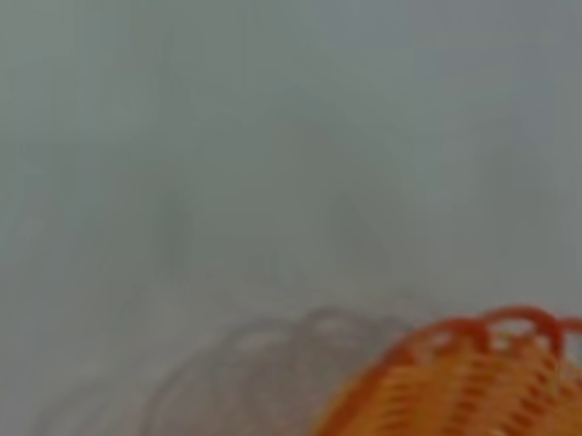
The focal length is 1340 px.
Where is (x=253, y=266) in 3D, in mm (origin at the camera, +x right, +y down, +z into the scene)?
(-9, 12, 337)

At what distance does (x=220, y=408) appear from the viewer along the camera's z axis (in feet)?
1.02

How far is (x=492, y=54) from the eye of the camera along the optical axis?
0.47 meters

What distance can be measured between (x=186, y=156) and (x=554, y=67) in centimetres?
20.9

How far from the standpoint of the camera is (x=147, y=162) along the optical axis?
321mm

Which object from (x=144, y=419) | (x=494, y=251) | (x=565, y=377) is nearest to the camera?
(x=144, y=419)

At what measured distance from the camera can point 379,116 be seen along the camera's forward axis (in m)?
0.40

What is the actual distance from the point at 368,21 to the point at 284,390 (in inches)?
5.43

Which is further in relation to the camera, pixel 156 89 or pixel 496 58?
pixel 496 58

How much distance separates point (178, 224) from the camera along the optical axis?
0.32 meters

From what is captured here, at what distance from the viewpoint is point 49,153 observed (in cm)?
29.7

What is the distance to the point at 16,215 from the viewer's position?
0.28m

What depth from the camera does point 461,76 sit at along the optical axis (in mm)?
448

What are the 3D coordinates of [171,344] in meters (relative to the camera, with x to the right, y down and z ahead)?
(-0.027, 0.029, 0.306)

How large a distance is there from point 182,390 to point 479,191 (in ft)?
0.52

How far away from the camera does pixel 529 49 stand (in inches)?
19.30

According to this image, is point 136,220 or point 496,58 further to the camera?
point 496,58

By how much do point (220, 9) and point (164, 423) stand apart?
12.2 cm

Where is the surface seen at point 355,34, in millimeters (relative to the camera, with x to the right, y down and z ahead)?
(19, -55, 409)

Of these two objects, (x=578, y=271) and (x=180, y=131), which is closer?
(x=180, y=131)

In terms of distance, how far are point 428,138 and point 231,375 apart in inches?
5.17

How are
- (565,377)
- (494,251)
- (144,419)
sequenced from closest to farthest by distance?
(144,419) < (565,377) < (494,251)

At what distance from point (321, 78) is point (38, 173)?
0.392ft
